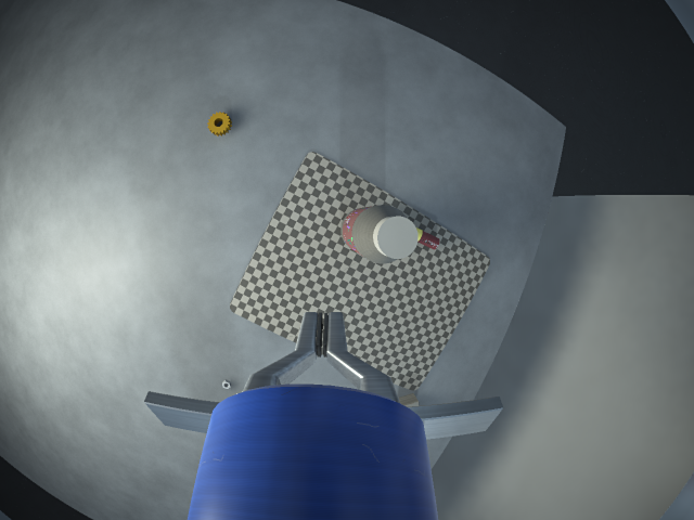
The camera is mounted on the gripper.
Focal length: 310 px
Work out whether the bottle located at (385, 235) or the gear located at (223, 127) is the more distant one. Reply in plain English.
Comparing the gear located at (223, 127) and the bottle located at (385, 235), the more distant object is the gear.
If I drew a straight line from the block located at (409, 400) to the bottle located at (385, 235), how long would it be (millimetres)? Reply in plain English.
The actual distance between the block located at (409, 400) and the bottle located at (385, 235) is close to 257 mm.
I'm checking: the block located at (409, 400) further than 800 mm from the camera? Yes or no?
no
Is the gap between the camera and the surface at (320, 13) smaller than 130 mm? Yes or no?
no
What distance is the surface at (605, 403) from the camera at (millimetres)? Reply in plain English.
Along the camera's viewing axis, the surface at (605, 403) is 371 mm out.
